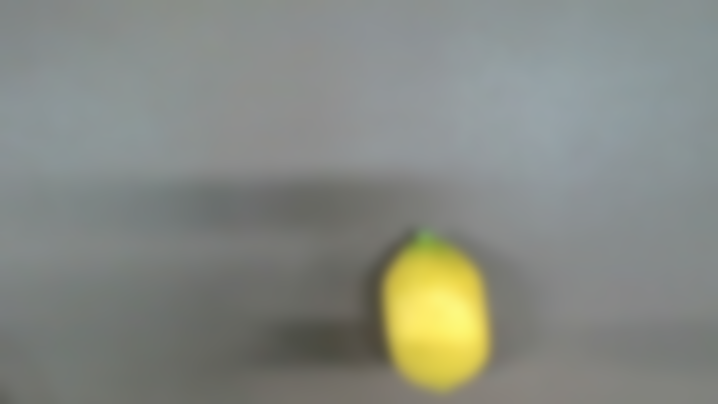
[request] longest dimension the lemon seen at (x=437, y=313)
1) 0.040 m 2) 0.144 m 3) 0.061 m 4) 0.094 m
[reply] 4)
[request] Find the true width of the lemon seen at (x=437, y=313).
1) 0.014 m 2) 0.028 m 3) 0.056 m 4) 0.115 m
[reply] 3)
